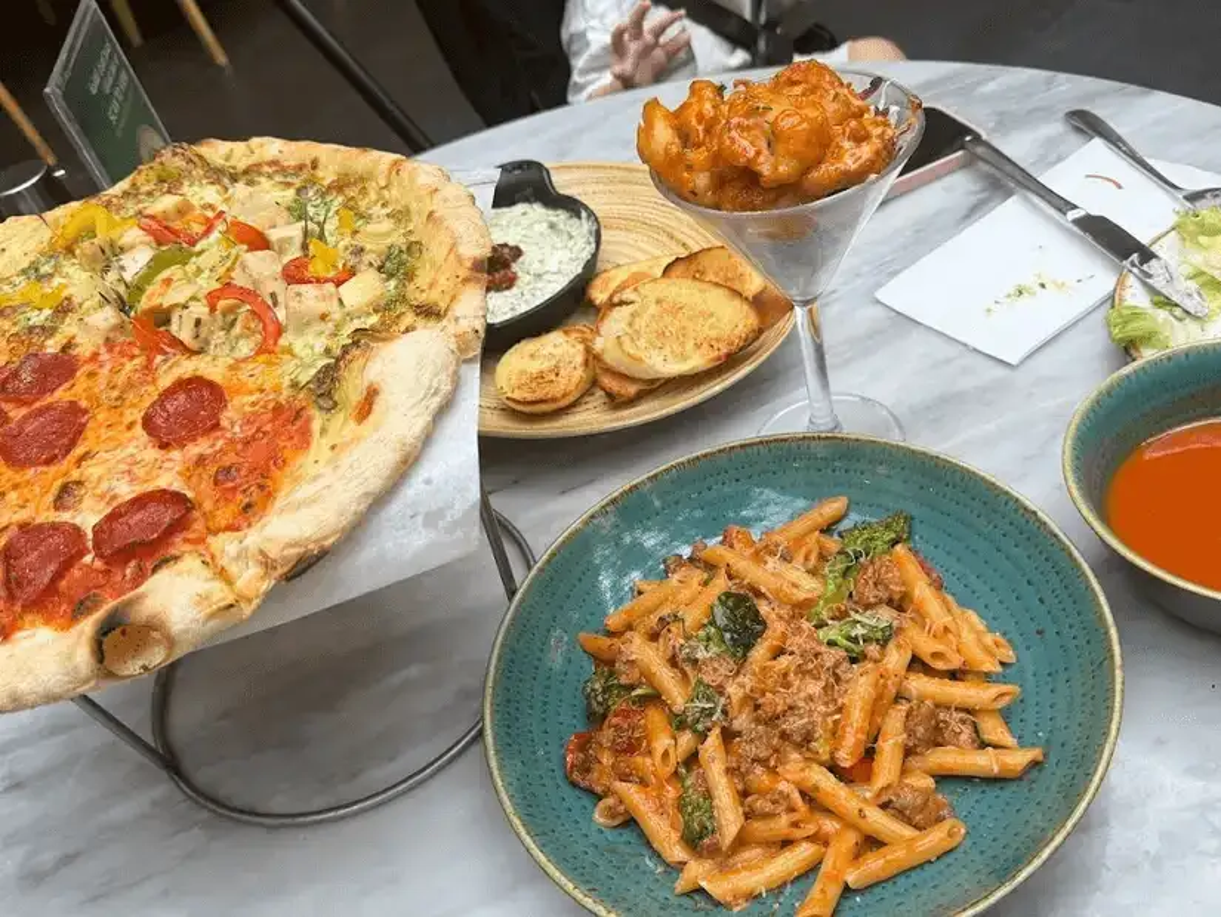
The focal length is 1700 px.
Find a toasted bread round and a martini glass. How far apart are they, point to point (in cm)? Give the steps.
Toasted bread round: pixel (674, 329), depth ≈ 88.4 cm
Martini glass: pixel (816, 264), depth ≈ 78.6 cm
Difference in the image plane ≈ 6.6 cm
Depth difference = 88.4 - 78.6 = 9.8 cm
Straight-line distance = √(difference in the image plane² + depth difference²) = √(6.6² + 9.8²) = 11.8 cm
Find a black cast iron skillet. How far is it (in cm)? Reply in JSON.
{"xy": [572, 292], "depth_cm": 95.1}
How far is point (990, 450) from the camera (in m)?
0.843
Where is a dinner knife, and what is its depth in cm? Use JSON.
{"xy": [1098, 231], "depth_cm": 90.7}
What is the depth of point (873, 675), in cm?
69.8
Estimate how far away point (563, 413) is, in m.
0.895
